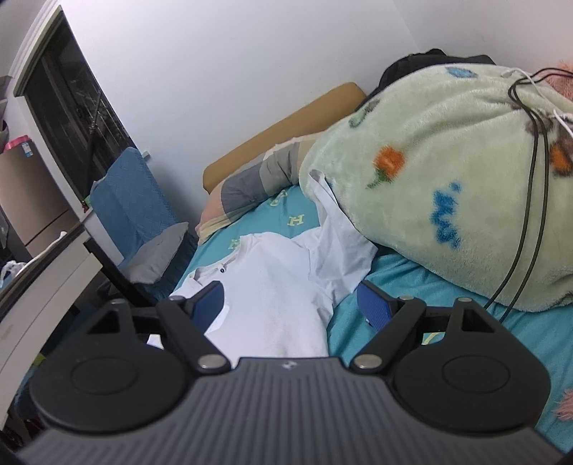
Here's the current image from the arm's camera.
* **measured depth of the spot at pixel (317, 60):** 101 cm.
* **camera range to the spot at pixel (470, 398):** 4 cm.
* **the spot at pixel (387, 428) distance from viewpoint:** 4 cm.
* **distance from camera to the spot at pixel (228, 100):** 114 cm.
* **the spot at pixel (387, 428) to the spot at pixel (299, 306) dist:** 37 cm.
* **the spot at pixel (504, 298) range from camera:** 20 cm.
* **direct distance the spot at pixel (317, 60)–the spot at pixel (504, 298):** 114 cm.
